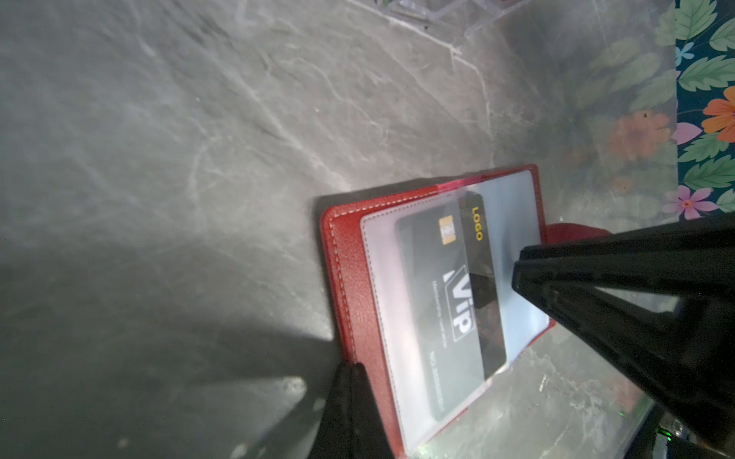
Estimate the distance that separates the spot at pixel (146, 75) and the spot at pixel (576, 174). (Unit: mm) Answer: 292 millimetres
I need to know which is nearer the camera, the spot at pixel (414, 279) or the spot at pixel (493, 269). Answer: the spot at pixel (414, 279)
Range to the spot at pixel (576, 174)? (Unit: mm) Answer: 221 millimetres
